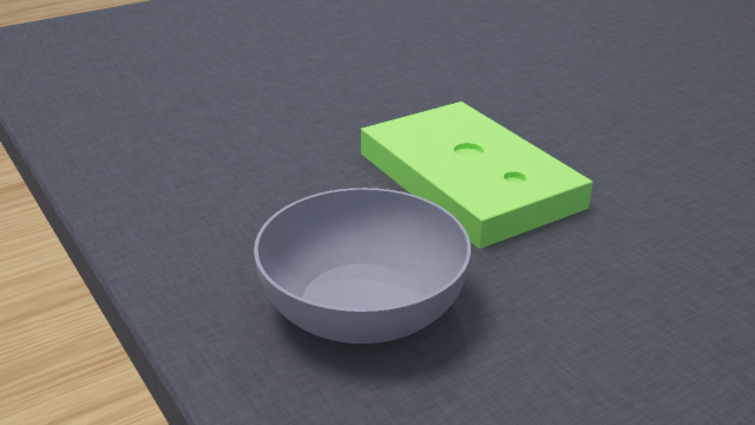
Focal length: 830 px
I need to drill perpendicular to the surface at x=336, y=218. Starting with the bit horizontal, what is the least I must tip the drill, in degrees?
22 degrees

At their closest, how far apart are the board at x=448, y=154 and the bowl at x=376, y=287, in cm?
2.8 centimeters

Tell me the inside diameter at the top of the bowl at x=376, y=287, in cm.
9.3 centimeters

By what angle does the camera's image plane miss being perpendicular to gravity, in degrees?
58 degrees

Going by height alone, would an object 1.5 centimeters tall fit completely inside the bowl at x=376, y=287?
yes

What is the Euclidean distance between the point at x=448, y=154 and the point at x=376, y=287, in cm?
11.4 centimeters

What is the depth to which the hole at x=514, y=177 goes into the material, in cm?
0.4 centimeters

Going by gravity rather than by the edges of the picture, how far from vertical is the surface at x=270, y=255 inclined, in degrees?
21 degrees

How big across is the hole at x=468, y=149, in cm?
1.7 centimeters

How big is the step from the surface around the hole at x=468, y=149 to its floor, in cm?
0.4 centimeters

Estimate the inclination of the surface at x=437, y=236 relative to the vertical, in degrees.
21 degrees

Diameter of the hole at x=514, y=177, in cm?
1.2 centimeters

